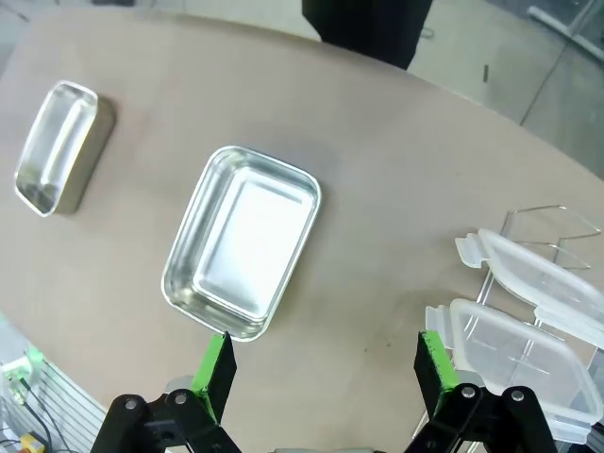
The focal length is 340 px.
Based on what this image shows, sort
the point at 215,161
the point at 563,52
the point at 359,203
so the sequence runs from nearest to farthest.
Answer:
the point at 215,161 → the point at 359,203 → the point at 563,52

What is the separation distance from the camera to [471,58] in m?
1.188

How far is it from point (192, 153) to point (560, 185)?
0.463 m

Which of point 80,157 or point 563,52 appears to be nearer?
point 80,157

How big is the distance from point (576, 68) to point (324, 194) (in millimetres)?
1640

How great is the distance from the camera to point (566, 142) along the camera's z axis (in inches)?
43.94

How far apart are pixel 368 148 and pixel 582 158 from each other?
136.9 centimetres

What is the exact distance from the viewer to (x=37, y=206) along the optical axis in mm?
387

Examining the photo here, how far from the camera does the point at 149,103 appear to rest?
414mm

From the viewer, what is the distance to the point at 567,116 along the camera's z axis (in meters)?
1.114

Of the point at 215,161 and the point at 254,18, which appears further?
the point at 254,18

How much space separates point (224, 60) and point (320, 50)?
12.6cm

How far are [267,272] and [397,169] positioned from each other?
18.7cm

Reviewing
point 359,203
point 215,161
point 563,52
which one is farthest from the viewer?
point 563,52

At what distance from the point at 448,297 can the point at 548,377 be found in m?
0.191

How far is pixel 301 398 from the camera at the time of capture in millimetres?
378

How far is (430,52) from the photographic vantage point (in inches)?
47.84

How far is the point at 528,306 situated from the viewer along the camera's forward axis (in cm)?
34.2

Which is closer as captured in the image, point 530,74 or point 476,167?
point 476,167

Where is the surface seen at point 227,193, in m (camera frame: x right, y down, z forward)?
(-0.087, -0.049, 0.393)

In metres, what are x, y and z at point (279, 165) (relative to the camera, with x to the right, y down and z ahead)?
(-0.023, -0.071, 0.344)

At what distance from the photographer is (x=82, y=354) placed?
42.3cm

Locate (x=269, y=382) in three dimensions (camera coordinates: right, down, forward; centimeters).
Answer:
(-3.9, 17.6, 38.3)
